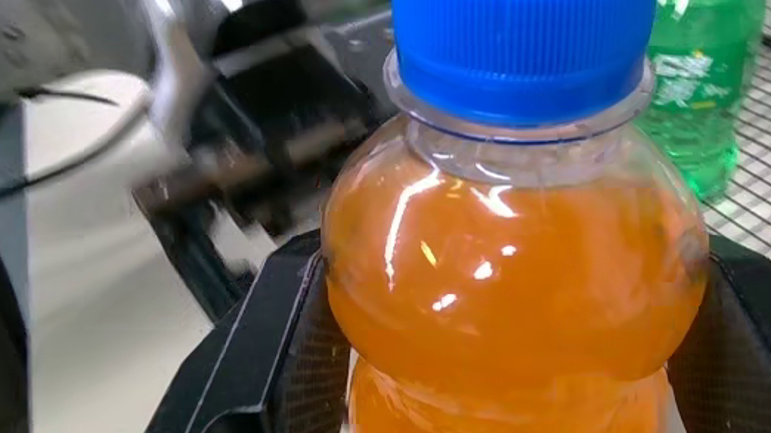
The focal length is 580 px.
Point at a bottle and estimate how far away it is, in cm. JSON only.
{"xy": [516, 247], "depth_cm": 6.6}
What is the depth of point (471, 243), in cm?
6.7
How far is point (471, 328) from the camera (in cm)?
6.6
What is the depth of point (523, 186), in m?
0.066
